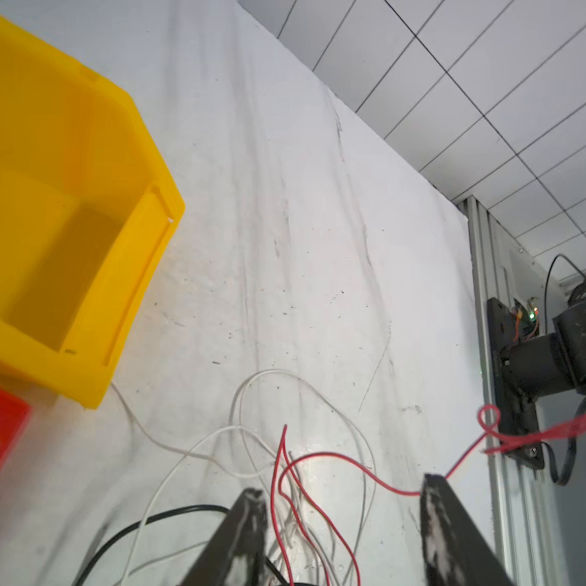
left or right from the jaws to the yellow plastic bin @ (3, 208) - left
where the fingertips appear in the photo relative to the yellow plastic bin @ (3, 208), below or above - below
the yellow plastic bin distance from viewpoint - 17.4 centimetres
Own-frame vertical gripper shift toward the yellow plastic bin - up
